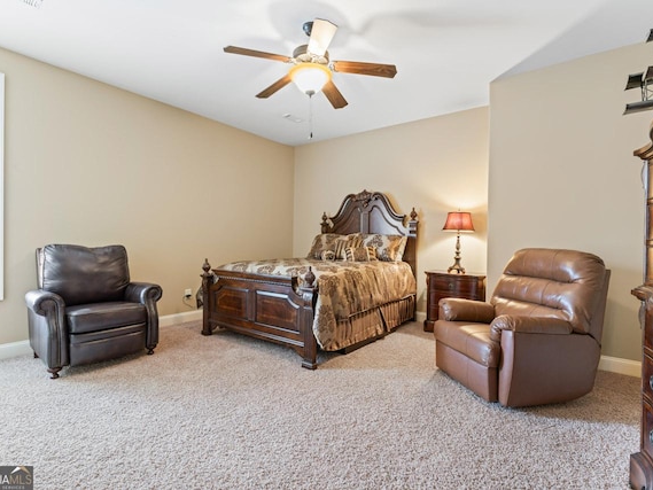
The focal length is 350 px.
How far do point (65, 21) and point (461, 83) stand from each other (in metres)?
3.54

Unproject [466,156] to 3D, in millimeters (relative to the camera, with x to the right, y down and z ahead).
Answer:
(1781, -1122, 4393)

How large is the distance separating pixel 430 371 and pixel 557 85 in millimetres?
2849

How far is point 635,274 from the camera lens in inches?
113

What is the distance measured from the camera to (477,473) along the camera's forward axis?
1663 mm

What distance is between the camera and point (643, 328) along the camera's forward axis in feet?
5.04

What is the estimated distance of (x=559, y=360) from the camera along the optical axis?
223cm

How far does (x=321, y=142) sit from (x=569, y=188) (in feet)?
12.3

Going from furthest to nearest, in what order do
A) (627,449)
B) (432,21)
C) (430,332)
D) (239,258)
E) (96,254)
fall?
(239,258), (430,332), (96,254), (432,21), (627,449)

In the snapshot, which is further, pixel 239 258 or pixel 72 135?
pixel 239 258

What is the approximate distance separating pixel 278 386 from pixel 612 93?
369 centimetres

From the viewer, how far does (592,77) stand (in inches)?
119

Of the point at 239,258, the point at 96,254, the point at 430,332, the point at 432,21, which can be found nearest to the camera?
the point at 432,21

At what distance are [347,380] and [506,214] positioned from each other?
7.44ft

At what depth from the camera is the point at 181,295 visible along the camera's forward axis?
4549 millimetres

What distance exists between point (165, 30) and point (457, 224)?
3452 mm

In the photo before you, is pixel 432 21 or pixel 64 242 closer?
pixel 432 21

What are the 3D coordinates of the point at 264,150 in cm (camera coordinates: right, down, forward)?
(-101, -153, 564)

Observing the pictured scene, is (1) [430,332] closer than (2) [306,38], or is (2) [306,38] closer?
(2) [306,38]

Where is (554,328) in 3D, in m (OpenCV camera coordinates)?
(1.46, 0.53, 2.20)

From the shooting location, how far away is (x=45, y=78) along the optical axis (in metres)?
3.35

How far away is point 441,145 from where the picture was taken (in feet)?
15.1

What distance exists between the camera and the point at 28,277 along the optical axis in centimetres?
328
